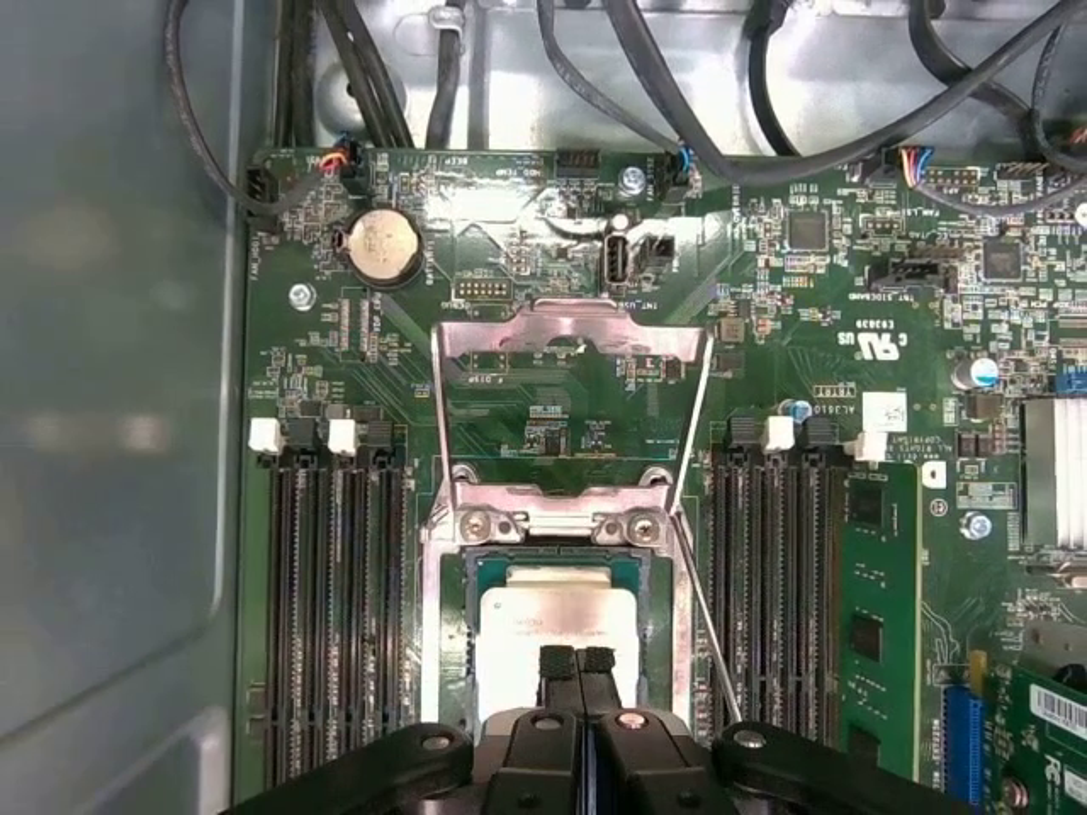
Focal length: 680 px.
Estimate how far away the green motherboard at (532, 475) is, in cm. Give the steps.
Actual size ≈ 22.3 cm
Edge pixels: (245, 475), (1021, 475)
Size in the image = 1021 - 245 = 776 px
Distance = focal length * actual size / size in the image = 680 * 22.3 / 776 = 19.5 cm
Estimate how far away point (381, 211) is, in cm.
18.9
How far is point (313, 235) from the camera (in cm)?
19.4
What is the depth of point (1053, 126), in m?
0.205
